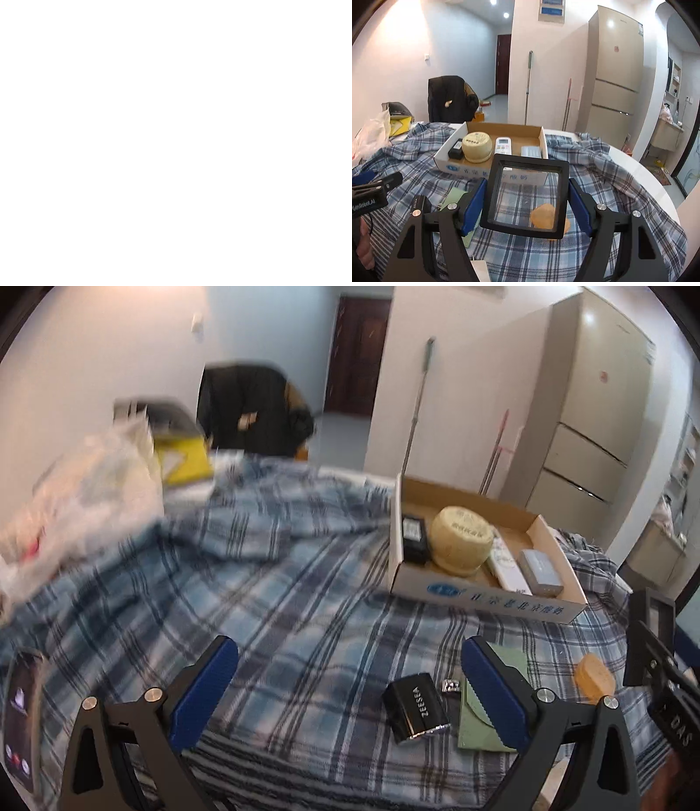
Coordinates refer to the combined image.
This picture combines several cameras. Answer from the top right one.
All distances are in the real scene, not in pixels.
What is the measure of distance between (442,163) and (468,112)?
4.355 feet

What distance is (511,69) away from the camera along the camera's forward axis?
146.6 cm

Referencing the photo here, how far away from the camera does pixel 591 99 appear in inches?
42.12

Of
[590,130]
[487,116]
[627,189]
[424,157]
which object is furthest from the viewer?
[487,116]

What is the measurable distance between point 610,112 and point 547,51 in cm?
99.8

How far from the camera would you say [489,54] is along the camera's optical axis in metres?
3.133

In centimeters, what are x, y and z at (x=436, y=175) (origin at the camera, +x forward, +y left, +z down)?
(24.0, 19.4, 6.7)

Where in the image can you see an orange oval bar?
(543, 216)

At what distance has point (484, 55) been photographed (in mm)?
2903

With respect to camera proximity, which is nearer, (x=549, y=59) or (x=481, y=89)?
(x=549, y=59)

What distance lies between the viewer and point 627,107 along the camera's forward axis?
990 millimetres

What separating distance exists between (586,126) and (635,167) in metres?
0.959

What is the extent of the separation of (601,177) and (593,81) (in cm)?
110.7

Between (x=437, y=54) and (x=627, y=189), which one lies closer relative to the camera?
(x=627, y=189)

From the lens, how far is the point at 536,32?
117.4cm

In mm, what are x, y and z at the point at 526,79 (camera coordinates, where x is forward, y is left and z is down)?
(1503, -18, -803)

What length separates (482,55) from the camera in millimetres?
2806

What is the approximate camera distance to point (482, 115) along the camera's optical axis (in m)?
2.238
